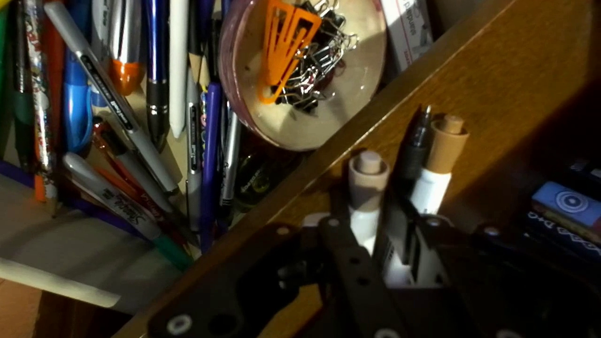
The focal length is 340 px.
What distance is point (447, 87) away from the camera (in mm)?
162

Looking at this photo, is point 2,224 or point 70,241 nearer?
point 2,224

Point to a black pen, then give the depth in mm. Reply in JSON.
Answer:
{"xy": [417, 136], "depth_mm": 165}

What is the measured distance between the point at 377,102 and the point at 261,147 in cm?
11.8

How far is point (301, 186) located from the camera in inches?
6.33

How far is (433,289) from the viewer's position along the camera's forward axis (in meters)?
0.095

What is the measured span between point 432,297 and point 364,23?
184 millimetres

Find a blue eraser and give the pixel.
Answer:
(566,202)

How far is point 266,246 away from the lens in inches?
4.53

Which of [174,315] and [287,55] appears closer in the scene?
[174,315]

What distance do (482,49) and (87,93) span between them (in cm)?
21.4

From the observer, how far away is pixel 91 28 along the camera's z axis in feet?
0.615

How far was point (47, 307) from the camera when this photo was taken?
0.212 metres

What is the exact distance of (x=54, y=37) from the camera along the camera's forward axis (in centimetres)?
17.8

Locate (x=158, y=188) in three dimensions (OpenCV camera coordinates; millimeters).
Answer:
(-104, 13, 248)

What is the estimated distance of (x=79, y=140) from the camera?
0.211 m

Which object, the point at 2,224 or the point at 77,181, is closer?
the point at 2,224

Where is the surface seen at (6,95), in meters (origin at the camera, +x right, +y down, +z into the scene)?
(-0.163, -0.042, 0.190)

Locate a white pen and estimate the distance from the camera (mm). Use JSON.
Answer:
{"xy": [178, 71], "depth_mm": 208}

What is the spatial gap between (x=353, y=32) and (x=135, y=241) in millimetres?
221
